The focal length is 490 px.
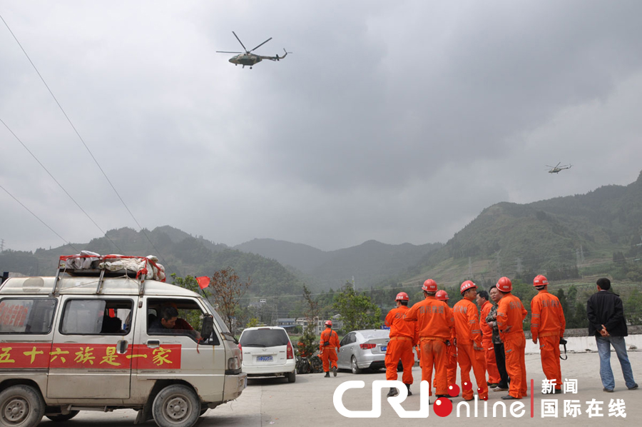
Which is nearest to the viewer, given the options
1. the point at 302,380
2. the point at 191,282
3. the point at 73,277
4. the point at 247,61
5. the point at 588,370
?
the point at 73,277

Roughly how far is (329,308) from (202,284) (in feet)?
72.3

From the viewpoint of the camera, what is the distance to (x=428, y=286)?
8.59 meters

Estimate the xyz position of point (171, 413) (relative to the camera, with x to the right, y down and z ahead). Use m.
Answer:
(-2.15, 2.86, 7.08)

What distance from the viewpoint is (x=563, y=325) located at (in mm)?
8805

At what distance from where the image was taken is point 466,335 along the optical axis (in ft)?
27.1

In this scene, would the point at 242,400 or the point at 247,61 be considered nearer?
the point at 242,400

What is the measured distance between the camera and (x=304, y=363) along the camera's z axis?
712 inches

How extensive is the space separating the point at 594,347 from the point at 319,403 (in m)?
17.6

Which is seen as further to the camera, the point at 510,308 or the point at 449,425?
the point at 510,308

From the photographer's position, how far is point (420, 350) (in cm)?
842

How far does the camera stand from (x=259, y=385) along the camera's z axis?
13.8 meters

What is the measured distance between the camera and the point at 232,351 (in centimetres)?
758

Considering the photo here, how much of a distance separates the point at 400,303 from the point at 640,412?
4340mm

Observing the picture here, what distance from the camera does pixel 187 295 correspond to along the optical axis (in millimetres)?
7602

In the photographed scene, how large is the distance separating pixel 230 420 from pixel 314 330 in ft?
44.6

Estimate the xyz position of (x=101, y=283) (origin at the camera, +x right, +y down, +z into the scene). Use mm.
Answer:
(-3309, 1049, 7434)

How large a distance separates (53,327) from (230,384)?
269 cm

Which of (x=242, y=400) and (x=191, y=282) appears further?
(x=191, y=282)

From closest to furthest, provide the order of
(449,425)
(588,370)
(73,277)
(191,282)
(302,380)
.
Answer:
1. (449,425)
2. (73,277)
3. (588,370)
4. (302,380)
5. (191,282)

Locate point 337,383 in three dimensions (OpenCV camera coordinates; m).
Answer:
(0.45, 4.53, 13.12)

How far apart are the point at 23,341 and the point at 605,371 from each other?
9206 millimetres

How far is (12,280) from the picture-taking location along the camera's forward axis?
24.2ft
